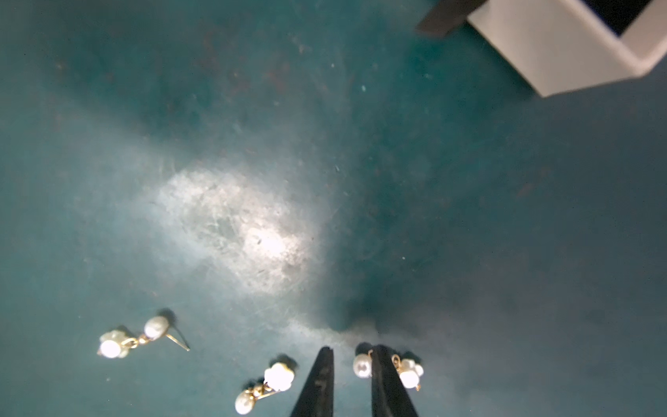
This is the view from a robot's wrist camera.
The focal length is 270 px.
Q: distance camera pixel column 567, row 327
Report lengths in m. Just the number.
A: 0.10
Q: Can you measure pixel column 401, row 245 to pixel column 107, row 157? Report lengths in m. Just the number.
A: 0.12
Q: How far does pixel column 107, row 157 lie from the point of view of this shot? Report lengths in m. Just the number.
A: 0.11
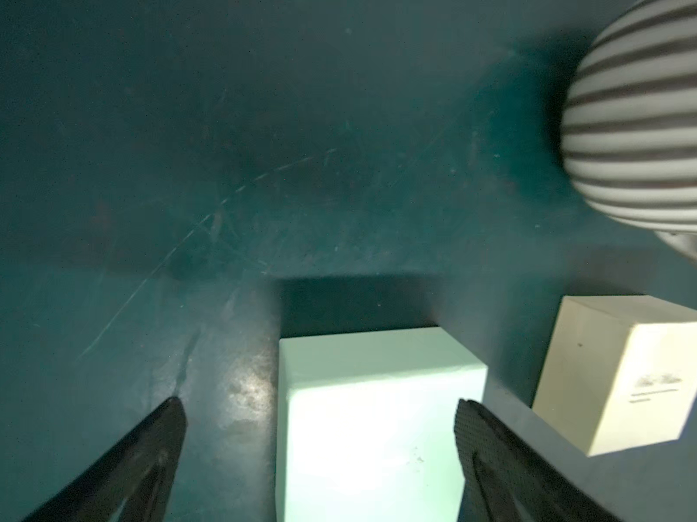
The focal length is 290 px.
Q: distance camera pixel column 153, row 111
Report lengths in m. Just the number.
A: 0.10
Q: Can you measure pixel column 377, row 483 to pixel column 73, row 372? Report lengths in m. Just the number.
A: 0.14
Q: How far does pixel column 270, row 496 lie from the point of view of this shot? Report lengths in m. Just the number.
A: 0.16
